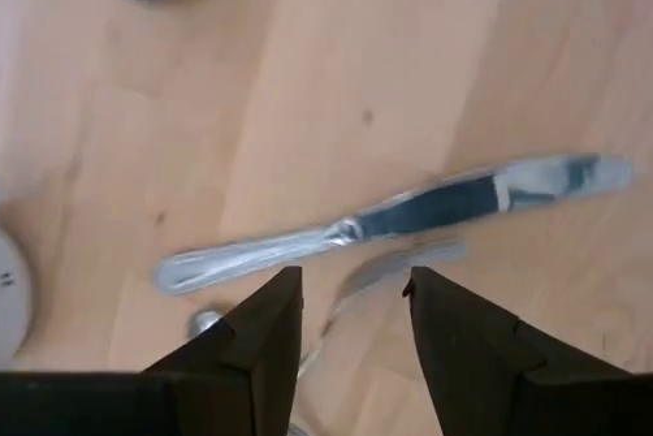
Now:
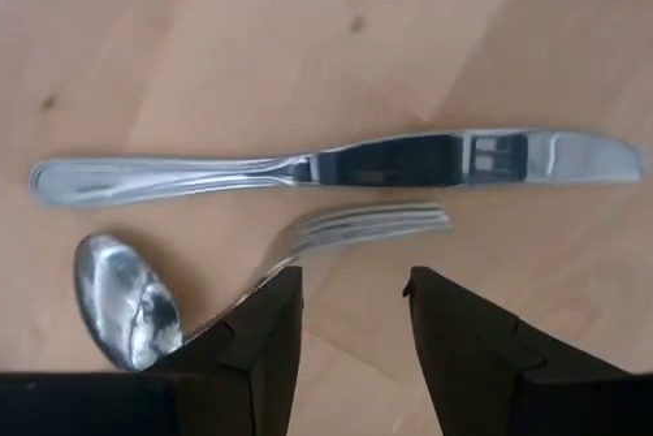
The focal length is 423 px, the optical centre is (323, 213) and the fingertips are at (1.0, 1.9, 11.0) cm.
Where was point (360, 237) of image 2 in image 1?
[397, 275]
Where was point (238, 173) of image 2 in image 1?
[301, 244]
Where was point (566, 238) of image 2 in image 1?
[585, 246]
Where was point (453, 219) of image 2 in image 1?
[473, 247]
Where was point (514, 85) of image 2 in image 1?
[503, 130]
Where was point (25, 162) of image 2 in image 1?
[148, 263]
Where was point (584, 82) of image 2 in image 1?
[560, 116]
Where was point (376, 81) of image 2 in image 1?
[392, 152]
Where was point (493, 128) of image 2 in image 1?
[496, 166]
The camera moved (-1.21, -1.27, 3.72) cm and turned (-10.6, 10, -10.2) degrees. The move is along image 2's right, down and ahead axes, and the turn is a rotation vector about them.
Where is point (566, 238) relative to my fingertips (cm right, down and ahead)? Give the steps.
In image 1: (585, 246)
Lens distortion: small
Without the rotation = (585, 246) rotated by (10.6, -10, 10.2) degrees = (489, 204)
Disparity in x = 489 − 566 = -77 px
Pixels from centre = 489 − 323 = 166 px
Depth = (focal length × move right − pixels from centre × move ahead) ÷ disparity = (423 × (-1.21) − 166 × 3.72) ÷ (-77) = (-511.83 − 617.52) ÷ (-77) = -1129.35 ÷ (-77) = 14.7 cm
Right of the camera = (x − centre x) × depth ÷ focal length = (566 − 323) × 14.7 ÷ 423 = 8.4 cm
Down from the camera = (y − centre y) × depth ÷ focal length = (238 − 213) × 14.7 ÷ 423 = 0.9 cm
From the fingertips = (right, down, depth) − fingertips = (8.4, 0.9, 14.7) − (1.0, 1.9, 11.0) = (7.4, -1.0, 3.7) cm
Would closing now pinch that exact spot? no
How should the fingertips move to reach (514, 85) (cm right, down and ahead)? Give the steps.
In image 1: (503, 130)
Lens distortion: small
Without the rotation = (503, 130) rotated by (10.6, -10, 10.2) degrees = (446, 80)
Disparity in x = 446 − 514 = -68 px
Pixels from centre = 446 − 323 = 123 px
Depth = (focal length × move right − pixels from centre × move ahead) ÷ disparity = (423 × (-1.21) − 123 × 3.72) ÷ (-68) = (-511.83 − 457.56) ÷ (-68) = -969.39 ÷ (-68) = 14.3 cm
Right of the camera = (x − centre x) × depth ÷ focal length = (514 − 323) × 14.3 ÷ 423 = 6.5 cm
Down from the camera = (y − centre y) × depth ÷ focal length = (85 − 213) × 14.3 ÷ 423 = -4.3 cm
From the fingertips = (right, down, depth) − fingertips = (6.5, -4.3, 14.3) − (1.0, 1.9, 11.0) = (5.5, -6.2, 3.3) cm
Would closing now pinch that exact spot? no
